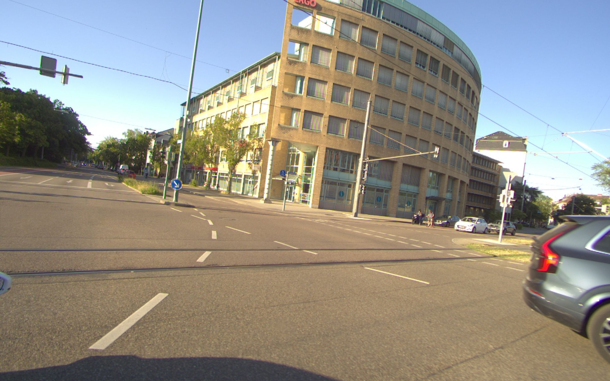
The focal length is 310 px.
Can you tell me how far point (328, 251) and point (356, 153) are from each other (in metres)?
28.8

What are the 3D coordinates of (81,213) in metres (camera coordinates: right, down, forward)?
(-7.50, 0.46, 10.46)

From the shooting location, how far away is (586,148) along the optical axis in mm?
17833

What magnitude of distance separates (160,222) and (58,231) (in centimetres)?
361

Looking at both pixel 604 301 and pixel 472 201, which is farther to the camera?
pixel 472 201

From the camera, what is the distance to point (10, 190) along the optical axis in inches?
615

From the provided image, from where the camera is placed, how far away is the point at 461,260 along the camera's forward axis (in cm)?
1096

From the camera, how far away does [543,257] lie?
4.05 meters

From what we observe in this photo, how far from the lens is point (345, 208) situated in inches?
1477

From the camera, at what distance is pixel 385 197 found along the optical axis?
40.1 meters

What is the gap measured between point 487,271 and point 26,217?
12796 millimetres

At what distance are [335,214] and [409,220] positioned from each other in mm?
11544

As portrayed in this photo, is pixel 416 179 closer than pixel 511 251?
No

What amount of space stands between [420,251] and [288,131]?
24965 millimetres

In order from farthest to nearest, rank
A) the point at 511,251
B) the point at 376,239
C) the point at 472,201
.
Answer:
the point at 472,201, the point at 511,251, the point at 376,239

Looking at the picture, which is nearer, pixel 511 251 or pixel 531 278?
pixel 531 278

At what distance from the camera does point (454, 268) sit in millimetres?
9070

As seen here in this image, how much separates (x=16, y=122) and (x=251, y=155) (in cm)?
3349

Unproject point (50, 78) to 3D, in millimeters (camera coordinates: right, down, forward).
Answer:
(-12726, -5770, 15576)

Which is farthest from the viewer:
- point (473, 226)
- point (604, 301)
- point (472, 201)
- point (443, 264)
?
point (472, 201)

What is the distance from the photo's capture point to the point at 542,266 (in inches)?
160

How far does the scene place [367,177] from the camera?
1514 inches

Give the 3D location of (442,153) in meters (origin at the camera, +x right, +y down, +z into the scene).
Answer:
(19.53, -6.33, 44.92)
